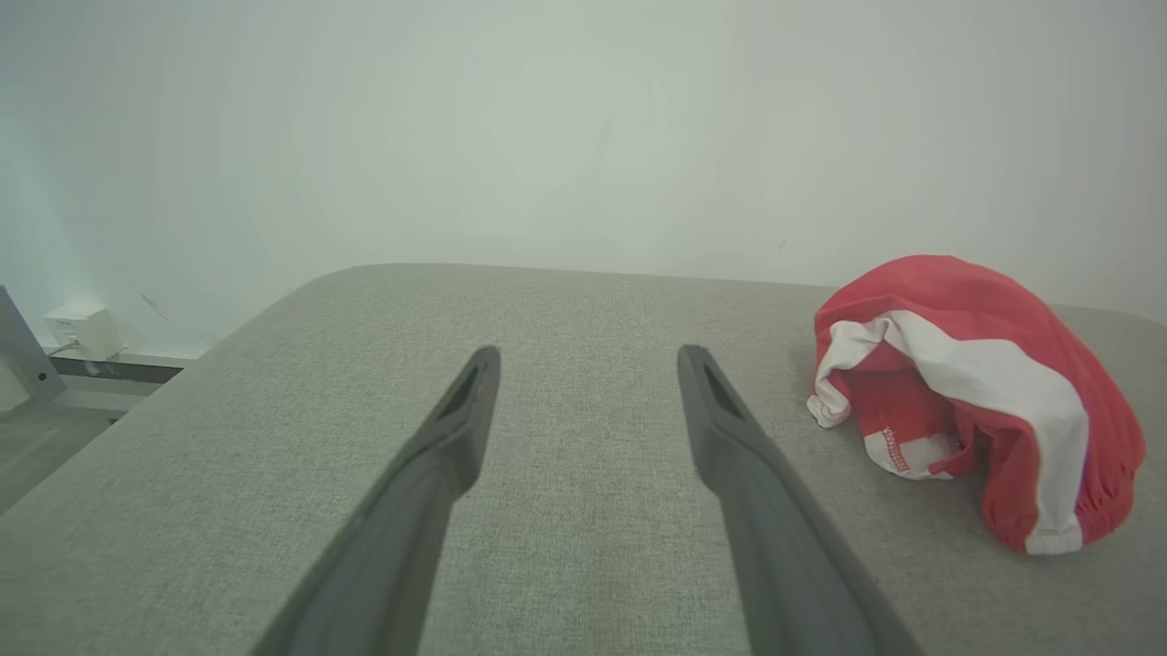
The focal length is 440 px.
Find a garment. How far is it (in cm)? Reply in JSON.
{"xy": [962, 374], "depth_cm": 19.7}
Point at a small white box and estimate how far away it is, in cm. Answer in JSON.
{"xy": [98, 335], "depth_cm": 71.8}
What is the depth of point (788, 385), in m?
0.305
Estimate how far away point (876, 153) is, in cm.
57.8
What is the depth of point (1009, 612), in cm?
19.0
